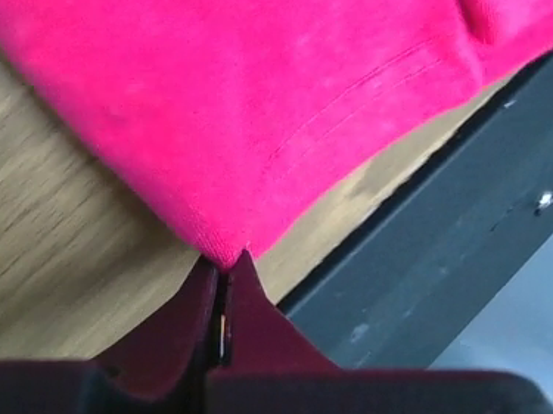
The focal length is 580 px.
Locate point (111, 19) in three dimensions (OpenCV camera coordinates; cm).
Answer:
(-3.2, -3.7, 11.0)

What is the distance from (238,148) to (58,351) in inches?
2.75

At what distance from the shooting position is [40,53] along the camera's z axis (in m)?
0.10

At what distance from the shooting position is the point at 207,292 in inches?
4.29

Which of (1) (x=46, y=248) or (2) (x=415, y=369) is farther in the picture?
(2) (x=415, y=369)

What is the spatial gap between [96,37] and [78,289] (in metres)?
0.06

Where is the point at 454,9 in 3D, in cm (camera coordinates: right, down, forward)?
(4.9, -5.5, 16.0)

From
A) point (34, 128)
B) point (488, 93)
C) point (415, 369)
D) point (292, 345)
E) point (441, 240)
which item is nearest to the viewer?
point (292, 345)

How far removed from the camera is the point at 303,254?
0.640 ft

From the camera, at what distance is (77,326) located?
147 mm

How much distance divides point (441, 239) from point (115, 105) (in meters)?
0.17

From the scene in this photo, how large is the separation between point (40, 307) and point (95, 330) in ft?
0.06

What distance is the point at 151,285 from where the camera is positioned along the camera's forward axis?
0.16 metres

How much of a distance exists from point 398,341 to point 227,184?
0.16 m

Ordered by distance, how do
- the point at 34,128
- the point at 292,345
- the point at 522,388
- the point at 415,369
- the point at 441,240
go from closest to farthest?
the point at 522,388 → the point at 292,345 → the point at 34,128 → the point at 441,240 → the point at 415,369

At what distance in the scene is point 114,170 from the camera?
0.13 meters

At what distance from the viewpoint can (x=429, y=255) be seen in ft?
0.82

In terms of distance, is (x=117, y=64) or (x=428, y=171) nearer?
(x=117, y=64)

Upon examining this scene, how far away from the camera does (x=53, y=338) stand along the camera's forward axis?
144mm

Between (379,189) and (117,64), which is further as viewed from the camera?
(379,189)

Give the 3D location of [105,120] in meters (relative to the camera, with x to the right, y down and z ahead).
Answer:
(-0.036, -0.018, 0.118)

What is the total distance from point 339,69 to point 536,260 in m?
0.23

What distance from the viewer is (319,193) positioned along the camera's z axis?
16.8 centimetres
